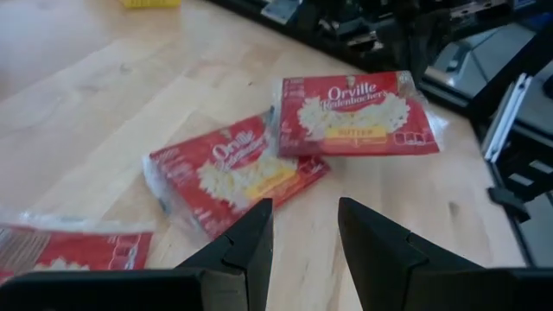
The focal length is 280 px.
In this picture, how far from the camera is the point at (321, 108)? Answer: 30.9 cm
In this picture, how far from the camera is the point at (227, 162)? Answer: 26.3 cm
In this picture, how far from the camera is the point at (269, 34)? Answer: 50.0 cm
In this picture, how far from the camera is the point at (490, 99)? Answer: 49.1 cm
In this picture, how far from the camera is the point at (300, 254)? Answer: 24.0 cm
